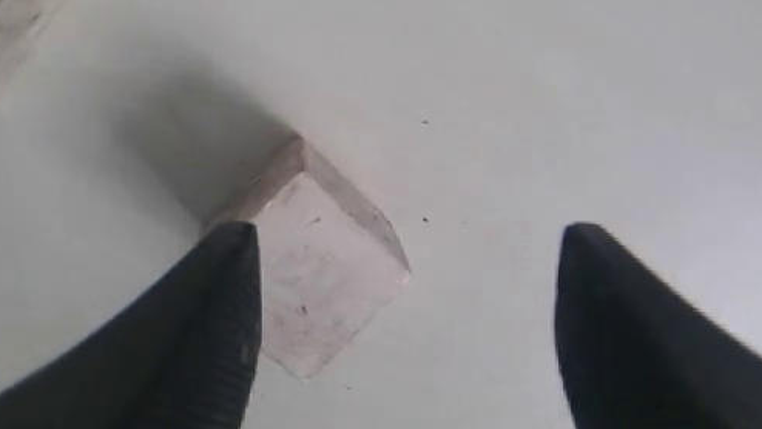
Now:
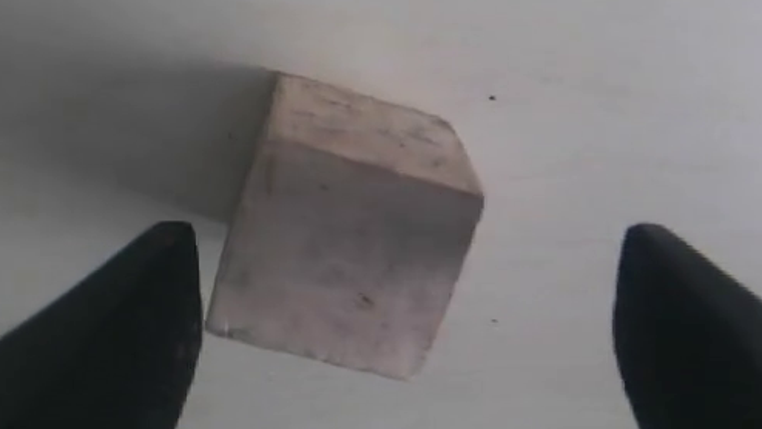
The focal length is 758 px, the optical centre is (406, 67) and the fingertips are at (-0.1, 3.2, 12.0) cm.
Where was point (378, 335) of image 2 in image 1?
[298, 338]
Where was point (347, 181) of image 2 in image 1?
[334, 222]
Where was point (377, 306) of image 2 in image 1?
[308, 317]
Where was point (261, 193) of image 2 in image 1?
[279, 204]
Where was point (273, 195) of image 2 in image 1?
[286, 209]
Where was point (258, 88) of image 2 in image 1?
[277, 139]
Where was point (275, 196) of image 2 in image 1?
[286, 210]
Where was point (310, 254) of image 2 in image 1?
[286, 262]
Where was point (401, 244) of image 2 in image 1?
[344, 281]
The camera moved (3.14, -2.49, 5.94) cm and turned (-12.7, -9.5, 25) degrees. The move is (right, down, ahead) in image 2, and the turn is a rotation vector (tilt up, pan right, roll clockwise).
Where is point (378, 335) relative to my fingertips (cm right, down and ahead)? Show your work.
In image 1: (298, 338)
Lens distortion: small
With the camera's turn undone = (298, 338) rotated by (12.7, 9.5, -25) degrees = (506, 157)
Parallax in y = 157 - 335 = -178 px
Pixels from centre = 157 - 67 = 90 px
Depth = (focal length * move down - pixels from centre * move ahead) / parallax = (758 * (-2.49) - 90 * 5.94) / (-178) = (-1887.42 - 534.6) / (-178) = -2422.02 / (-178) = 13.6 cm
Right of the camera = (x - centre x) * depth / focal length = (378 - 406) * 13.6 / 758 = -0.5 cm
Down from the camera = (y - centre y) * depth / focal length = (335 - 67) * 13.6 / 758 = 4.8 cm
Offset = (right, down, depth) - fingertips = (-0.5, 4.8, 13.6) - (-0.1, 3.2, 12.0) = (-0.4, 1.6, 1.6) cm
Would the fingertips close on that exact spot? no
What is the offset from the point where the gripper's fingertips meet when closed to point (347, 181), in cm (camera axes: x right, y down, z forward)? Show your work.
In image 1: (334, 222)
Lens distortion: small
With the camera's turn undone = (334, 222) rotated by (12.7, 9.5, -25) degrees = (492, 46)
Parallax in x = 492 - 347 = 145 px
Pixels from centre = 492 - 406 = 86 px
Depth = (focal length * move right - pixels from centre * move ahead) / parallax = (758 * 3.14 - 86 * 5.94) / 145 = (2380.12 - 510.84) / 145 = 1869.28 / 145 = 12.9 cm
Right of the camera = (x - centre x) * depth / focal length = (347 - 406) * 12.9 / 758 = -1.0 cm
Down from the camera = (y - centre y) * depth / focal length = (181 - 67) * 12.9 / 758 = 1.9 cm
Offset = (right, down, depth) - fingertips = (-1.0, 1.9, 12.9) - (-0.1, 3.2, 12.0) = (-0.9, -1.3, 0.9) cm
Would the fingertips close on that exact spot? maybe
